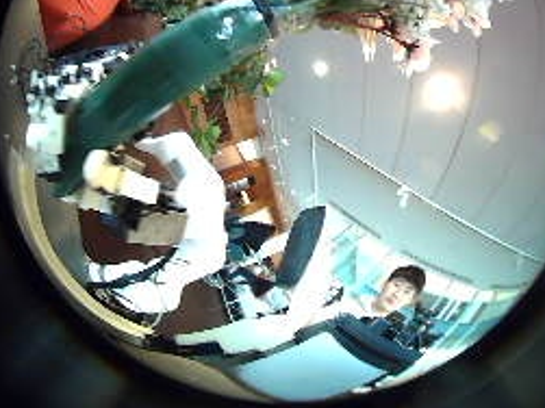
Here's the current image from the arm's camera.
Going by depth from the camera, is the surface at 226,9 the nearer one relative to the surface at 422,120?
yep
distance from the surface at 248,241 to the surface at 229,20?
276.7 centimeters
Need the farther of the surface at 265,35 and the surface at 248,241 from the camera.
the surface at 248,241
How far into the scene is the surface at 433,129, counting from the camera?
96.9 centimeters
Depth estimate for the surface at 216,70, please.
6.6 centimeters
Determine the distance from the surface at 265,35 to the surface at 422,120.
173.7 centimeters
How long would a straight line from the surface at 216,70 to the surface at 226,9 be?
3.4 centimeters
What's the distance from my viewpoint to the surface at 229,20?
4.2 centimeters
